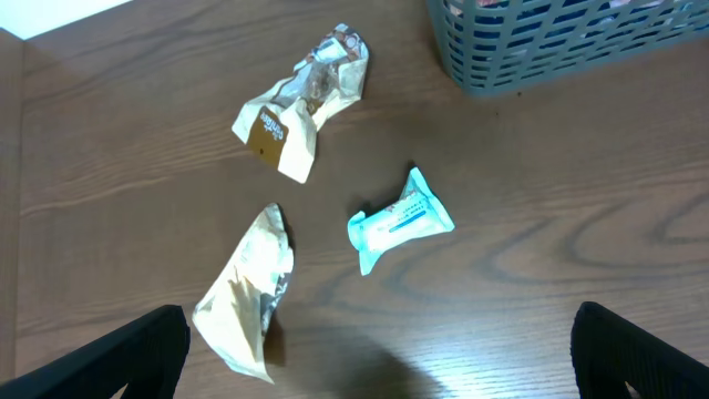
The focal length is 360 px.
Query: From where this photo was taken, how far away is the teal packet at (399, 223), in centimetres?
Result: approximately 41.5 centimetres
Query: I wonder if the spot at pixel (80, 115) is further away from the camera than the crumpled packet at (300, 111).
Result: yep
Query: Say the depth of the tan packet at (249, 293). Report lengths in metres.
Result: approximately 0.448 metres
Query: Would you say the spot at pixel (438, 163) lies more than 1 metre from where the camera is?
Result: nope
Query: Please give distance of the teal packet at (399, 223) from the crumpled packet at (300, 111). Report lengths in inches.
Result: approximately 7.7 inches
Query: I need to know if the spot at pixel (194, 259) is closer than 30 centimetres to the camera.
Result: nope
